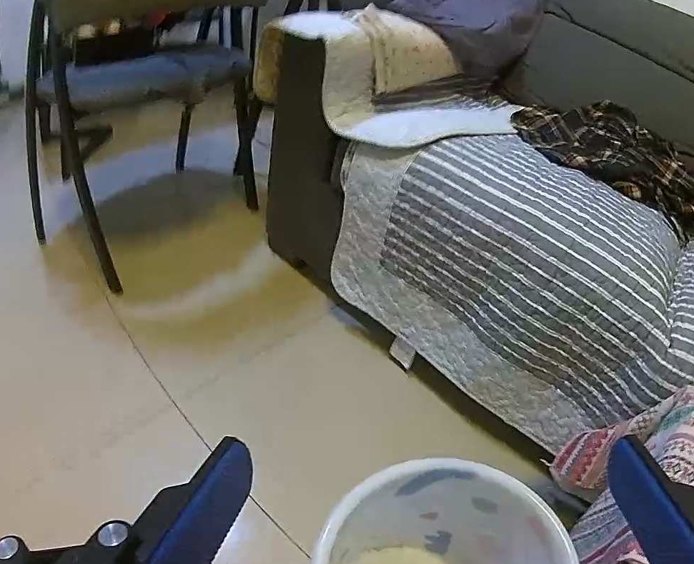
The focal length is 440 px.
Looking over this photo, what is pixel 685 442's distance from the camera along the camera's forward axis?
1.023ft

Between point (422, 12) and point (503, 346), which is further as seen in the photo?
point (422, 12)

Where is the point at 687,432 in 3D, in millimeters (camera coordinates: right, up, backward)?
(332, -147, -320)

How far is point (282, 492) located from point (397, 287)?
1.196ft

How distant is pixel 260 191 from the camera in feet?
4.07

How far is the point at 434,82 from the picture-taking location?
79.3cm

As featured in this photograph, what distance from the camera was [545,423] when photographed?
1.882 ft

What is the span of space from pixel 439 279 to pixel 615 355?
0.27m

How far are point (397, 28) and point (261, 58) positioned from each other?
26.7 centimetres

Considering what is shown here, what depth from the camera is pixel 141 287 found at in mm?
888

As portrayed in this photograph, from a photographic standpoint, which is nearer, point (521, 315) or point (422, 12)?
point (521, 315)

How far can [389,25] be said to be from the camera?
678mm

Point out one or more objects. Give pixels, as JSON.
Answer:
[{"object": "floor", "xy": [40, 426]}]

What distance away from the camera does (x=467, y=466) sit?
0.30 m

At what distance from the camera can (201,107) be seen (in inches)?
71.25

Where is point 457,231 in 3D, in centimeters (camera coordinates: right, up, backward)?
(14.8, 7.0, -58.6)

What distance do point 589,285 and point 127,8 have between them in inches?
33.13

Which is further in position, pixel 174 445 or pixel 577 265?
pixel 174 445
